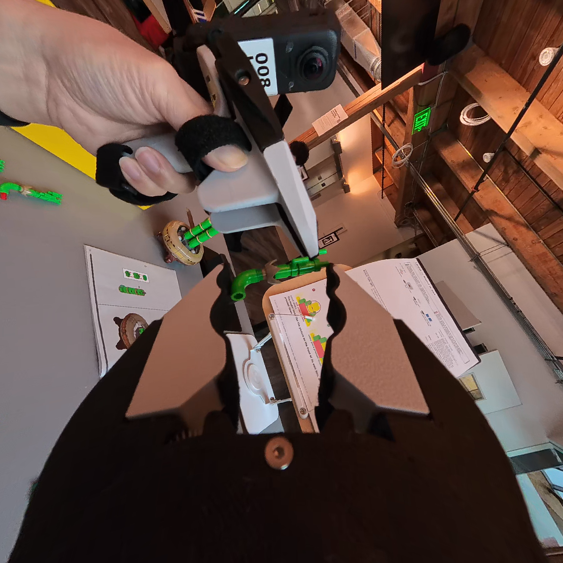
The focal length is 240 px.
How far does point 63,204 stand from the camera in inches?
14.22

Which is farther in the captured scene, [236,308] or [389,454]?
[236,308]

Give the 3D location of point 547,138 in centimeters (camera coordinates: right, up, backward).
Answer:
(262.1, 140.8, -239.4)

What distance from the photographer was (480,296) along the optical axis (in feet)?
12.607

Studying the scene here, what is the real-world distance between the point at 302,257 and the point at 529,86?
13.127ft

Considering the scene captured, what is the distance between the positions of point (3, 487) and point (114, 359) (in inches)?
5.45

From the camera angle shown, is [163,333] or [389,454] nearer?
[389,454]

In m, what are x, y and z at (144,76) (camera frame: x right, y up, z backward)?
(-0.069, 0.103, -0.123)

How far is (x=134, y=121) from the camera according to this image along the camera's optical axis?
14.2 centimetres

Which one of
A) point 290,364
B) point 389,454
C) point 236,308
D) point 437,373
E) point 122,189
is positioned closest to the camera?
point 389,454

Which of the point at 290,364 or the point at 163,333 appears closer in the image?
the point at 163,333

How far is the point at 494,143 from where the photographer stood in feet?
10.532

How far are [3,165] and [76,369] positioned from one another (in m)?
0.273

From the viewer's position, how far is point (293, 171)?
134 millimetres

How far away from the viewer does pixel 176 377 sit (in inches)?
2.75

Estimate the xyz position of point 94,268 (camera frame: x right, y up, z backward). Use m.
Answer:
(-0.275, 0.018, -0.358)

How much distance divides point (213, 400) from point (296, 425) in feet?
6.059

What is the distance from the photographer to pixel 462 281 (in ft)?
13.128

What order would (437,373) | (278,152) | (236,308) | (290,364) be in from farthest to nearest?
(236,308)
(290,364)
(278,152)
(437,373)

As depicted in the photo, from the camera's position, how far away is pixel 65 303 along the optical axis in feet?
0.994

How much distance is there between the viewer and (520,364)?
348.9cm

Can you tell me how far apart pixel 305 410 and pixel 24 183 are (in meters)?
0.546
